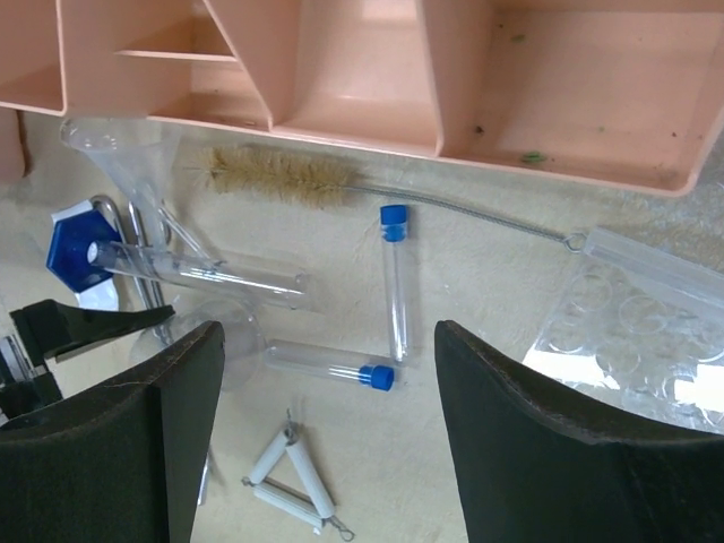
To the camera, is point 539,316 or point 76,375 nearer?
point 539,316

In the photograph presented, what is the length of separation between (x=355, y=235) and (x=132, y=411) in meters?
0.189

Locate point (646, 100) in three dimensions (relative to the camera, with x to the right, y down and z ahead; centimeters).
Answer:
(10.7, -6.4, 19.1)

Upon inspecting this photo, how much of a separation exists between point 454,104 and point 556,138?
0.050 meters

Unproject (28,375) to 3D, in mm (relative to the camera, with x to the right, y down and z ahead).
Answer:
(-144, 45, 201)

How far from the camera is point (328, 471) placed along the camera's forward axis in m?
0.308

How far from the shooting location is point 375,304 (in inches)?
10.46

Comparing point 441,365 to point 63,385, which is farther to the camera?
point 63,385

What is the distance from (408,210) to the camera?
24.5cm

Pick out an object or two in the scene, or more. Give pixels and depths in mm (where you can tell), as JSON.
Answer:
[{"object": "clear plastic tube rack", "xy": [682, 350]}, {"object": "orange organiser", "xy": [524, 103], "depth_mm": 209}, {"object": "brush", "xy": [281, 175], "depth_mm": 273}]

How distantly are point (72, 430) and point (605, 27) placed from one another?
0.705 feet

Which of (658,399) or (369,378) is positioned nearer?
(658,399)

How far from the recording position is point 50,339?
0.199 metres

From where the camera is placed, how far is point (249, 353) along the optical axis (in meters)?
0.316

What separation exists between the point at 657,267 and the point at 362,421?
171 mm

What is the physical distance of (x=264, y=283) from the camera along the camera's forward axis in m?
0.297

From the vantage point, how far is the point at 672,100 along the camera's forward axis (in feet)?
0.614

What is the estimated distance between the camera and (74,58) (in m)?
0.209
